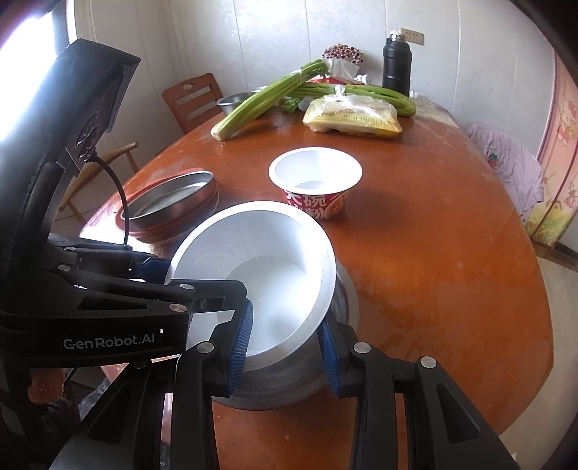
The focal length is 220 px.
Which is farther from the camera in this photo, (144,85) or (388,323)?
(144,85)

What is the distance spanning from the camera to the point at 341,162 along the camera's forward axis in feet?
0.88

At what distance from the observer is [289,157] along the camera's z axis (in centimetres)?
27.5

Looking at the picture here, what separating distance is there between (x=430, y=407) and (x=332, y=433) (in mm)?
123

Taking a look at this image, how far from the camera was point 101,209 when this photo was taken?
0.36 metres

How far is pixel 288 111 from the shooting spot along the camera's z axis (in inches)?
21.89

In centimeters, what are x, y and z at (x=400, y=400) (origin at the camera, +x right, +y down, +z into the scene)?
(9.5, 12.5, 13.2)

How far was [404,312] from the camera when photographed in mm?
181

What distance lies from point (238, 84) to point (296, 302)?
4.594 ft

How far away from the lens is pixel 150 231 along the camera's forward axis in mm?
219

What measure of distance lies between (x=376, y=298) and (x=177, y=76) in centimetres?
164.6

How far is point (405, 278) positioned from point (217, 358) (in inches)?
7.80

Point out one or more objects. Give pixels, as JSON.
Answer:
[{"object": "black flask", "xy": [396, 62]}]

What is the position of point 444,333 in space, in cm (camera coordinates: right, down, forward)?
(15.1, 8.1, 16.0)

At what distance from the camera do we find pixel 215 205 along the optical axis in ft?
0.85

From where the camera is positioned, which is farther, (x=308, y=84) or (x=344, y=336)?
(x=308, y=84)

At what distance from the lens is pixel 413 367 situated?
67 mm

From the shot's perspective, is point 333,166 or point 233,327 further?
point 333,166
